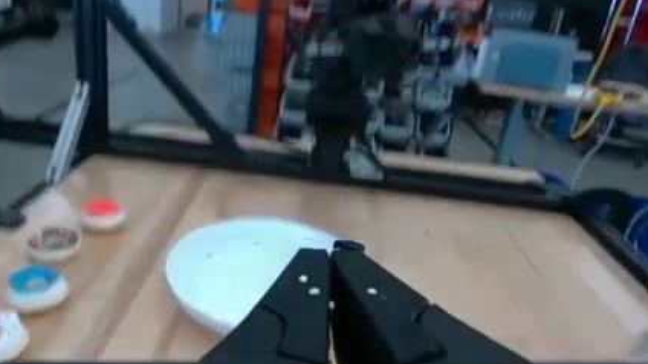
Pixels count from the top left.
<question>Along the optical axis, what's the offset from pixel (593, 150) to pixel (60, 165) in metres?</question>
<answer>roughly -2.64 meters</answer>
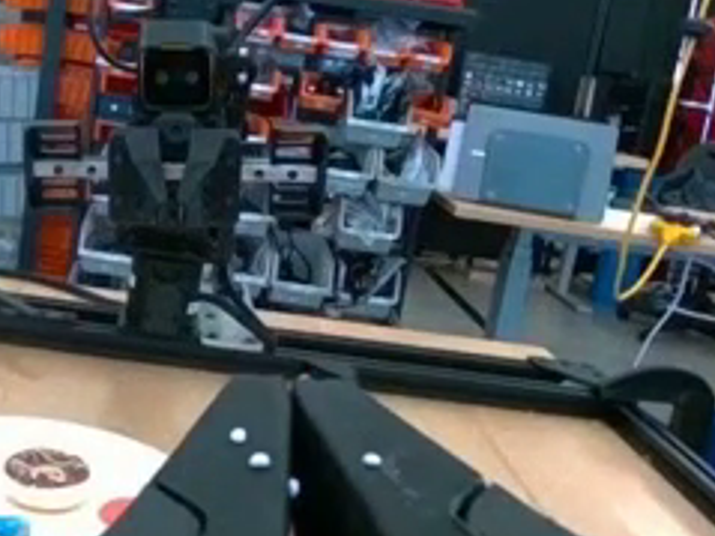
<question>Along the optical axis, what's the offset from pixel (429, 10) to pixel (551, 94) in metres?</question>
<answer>roughly 1.74 meters</answer>
